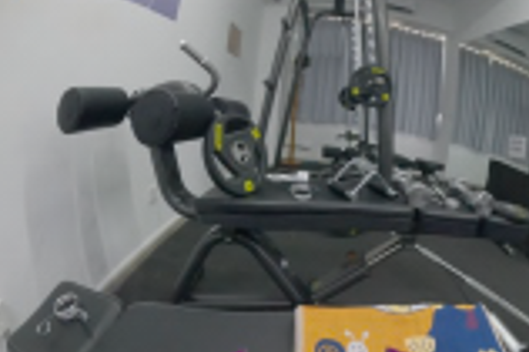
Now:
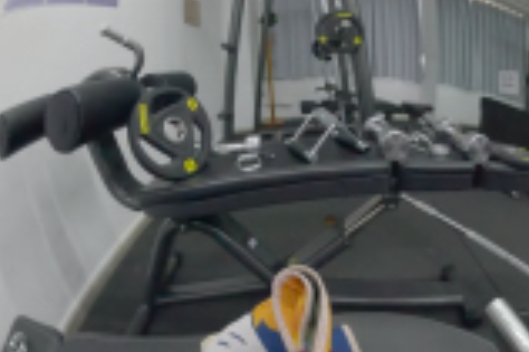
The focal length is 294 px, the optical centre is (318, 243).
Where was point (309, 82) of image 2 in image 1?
[331, 128]
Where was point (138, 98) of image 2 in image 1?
[215, 117]
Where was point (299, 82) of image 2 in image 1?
[321, 126]
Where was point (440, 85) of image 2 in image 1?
[452, 145]
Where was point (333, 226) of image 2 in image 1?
[353, 259]
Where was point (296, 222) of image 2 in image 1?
[311, 257]
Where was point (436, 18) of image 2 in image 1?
[457, 78]
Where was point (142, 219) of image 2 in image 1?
[166, 229]
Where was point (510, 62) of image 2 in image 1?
[521, 125]
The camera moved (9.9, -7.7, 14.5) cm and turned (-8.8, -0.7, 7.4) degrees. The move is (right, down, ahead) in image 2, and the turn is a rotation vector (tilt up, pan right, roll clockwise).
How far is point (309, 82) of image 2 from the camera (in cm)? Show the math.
In image 1: (331, 128)
Lens distortion: too large to triangulate
Estimated depth ≈ 387.3 cm
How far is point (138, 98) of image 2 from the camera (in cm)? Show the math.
In image 1: (215, 117)
Lens distortion: too large to triangulate
Estimated depth ≈ 54.9 cm
